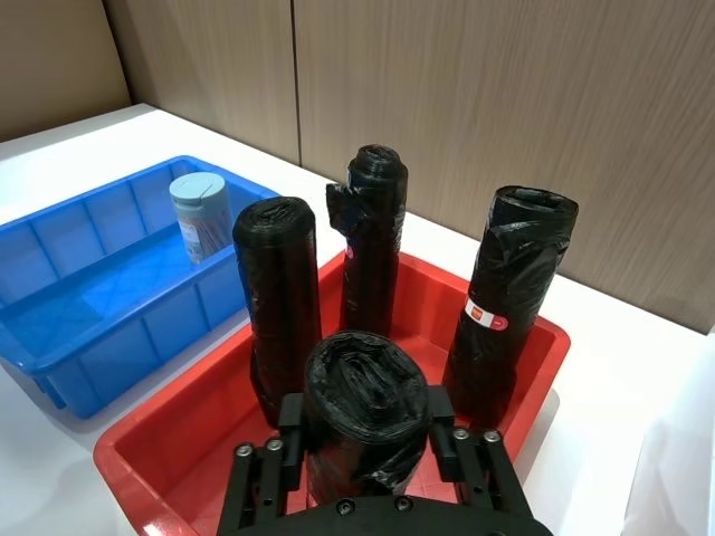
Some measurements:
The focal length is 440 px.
Prompt: Calculate the distance from the spot at (292, 222) to the blue box seen at (67, 307). Report lengths in centimetres. Return JSON.
Response: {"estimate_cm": 28.4}

Prompt: What distance separates the spot at (133, 243) from the spot at (455, 115) in centimetres? Return JSON.
Response: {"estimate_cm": 35.3}

Prompt: Determine whether the blue box seen at (67, 307) or the spot at (292, 222) is closer to the camera. Return JSON.
Response: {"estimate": "spot at (292, 222)"}

Prompt: Can you estimate how far the spot at (151, 170) is from the spot at (412, 147) in centimetres? Return JSON.
Response: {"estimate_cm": 27.4}

Prompt: Give me the depth of the spot at (151, 170). Report lengths in centimetres. Return JSON.
Response: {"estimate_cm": 43.9}

Prompt: Work out whether the spot at (412, 147) or the spot at (29, 64) is the more distant one. Return JSON.
Response: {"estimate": "spot at (29, 64)"}

Prompt: Measure the spot at (17, 510) to the spot at (29, 64), straight line. Report lengths in centimetres. Return JSON.
Response: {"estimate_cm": 63.6}

Prompt: What depth would a depth sensor at the camera report for the spot at (17, 510) in centimetres? Return JSON.
Response: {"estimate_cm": 26.1}

